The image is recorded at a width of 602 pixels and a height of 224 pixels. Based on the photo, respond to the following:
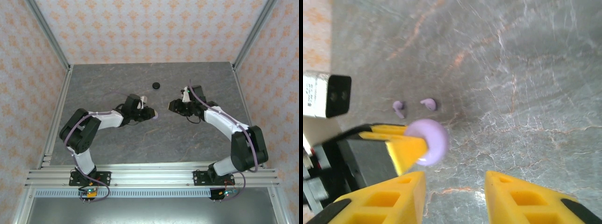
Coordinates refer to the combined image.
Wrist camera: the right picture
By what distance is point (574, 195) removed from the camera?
0.16 meters

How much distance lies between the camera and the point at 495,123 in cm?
20.7

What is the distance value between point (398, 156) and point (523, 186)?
0.393 feet

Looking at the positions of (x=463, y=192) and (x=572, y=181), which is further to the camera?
(x=463, y=192)

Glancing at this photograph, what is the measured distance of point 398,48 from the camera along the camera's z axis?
0.34 meters

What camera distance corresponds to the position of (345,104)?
0.641ft

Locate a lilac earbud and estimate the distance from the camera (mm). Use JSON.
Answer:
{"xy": [398, 108], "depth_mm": 320}

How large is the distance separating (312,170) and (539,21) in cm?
24.8

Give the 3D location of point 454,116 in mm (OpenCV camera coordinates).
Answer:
(0, 8, 247)

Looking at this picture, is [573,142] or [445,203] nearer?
[573,142]

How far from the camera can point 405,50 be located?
322 mm

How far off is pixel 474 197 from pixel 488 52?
17.6 centimetres

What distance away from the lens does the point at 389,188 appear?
71mm

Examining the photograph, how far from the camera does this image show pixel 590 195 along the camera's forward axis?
150mm

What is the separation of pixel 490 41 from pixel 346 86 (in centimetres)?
16.8

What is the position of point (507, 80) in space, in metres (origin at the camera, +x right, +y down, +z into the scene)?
(0.057, -0.033, 0.199)

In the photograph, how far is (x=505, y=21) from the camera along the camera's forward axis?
0.20m

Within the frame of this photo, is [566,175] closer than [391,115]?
Yes
